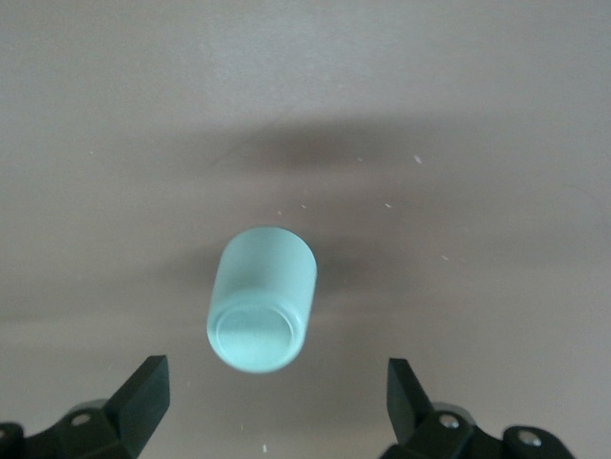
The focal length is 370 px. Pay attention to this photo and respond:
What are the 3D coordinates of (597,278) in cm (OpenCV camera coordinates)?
(22.8, 3.8, 28.7)

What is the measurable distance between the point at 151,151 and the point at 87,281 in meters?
0.122

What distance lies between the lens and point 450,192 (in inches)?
10.45

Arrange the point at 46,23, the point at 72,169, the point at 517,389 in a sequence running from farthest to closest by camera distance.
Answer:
the point at 517,389
the point at 72,169
the point at 46,23

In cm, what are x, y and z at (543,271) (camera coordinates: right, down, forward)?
(18.5, 3.3, 28.6)

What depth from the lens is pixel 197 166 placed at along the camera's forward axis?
26.2 centimetres

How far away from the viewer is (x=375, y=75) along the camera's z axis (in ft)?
0.787

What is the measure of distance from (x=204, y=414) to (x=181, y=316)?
4.18 inches

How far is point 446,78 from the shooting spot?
24.0cm

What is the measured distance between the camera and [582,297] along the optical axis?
11.53 inches

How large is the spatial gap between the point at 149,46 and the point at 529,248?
0.994 feet

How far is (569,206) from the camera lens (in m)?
0.267

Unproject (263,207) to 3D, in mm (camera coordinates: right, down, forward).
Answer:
(-30, -16, 272)

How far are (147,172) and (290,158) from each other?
103 mm

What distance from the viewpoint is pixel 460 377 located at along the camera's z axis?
0.321 meters

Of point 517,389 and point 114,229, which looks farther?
point 517,389

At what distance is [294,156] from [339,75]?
6.0 cm

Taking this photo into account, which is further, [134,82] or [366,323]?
[366,323]

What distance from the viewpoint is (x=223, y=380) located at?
32.7 cm

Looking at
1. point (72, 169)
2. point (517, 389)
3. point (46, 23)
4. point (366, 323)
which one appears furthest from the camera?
point (517, 389)

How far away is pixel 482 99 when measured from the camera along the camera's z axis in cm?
24.4

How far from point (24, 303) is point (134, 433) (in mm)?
254

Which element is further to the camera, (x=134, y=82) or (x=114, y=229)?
(x=114, y=229)
